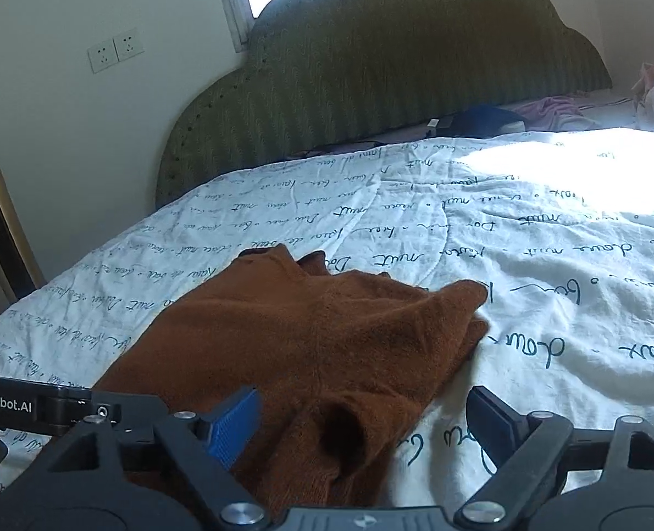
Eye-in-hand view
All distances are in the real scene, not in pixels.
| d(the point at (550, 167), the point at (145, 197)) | 44.2in |
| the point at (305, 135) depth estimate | 49.4in |
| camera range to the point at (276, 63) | 45.6in |
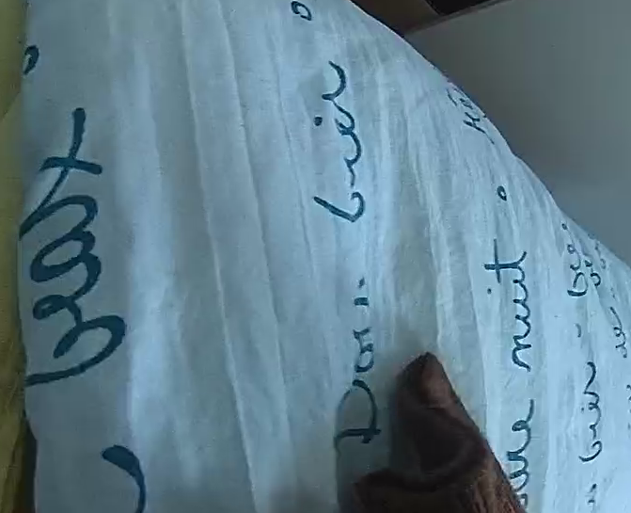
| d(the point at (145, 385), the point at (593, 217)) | 40.9in |
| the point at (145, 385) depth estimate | 3.8in |
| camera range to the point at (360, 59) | 6.1in |
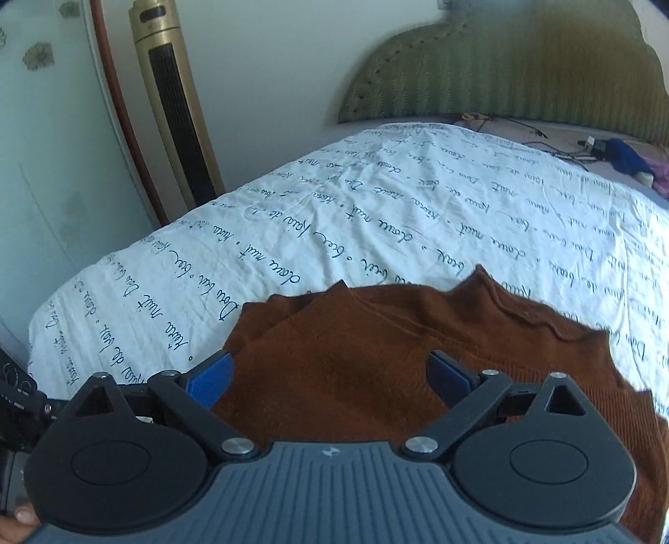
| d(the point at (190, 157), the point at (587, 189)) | 36.7in |
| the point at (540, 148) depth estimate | 26.7in |
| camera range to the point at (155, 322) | 12.1in |
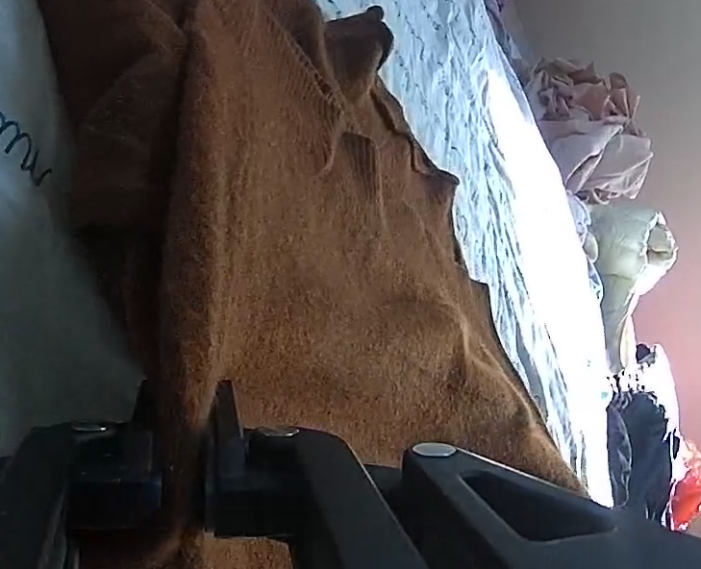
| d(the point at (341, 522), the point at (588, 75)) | 58.5in |
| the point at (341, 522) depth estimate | 3.1in |
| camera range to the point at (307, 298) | 9.9in |
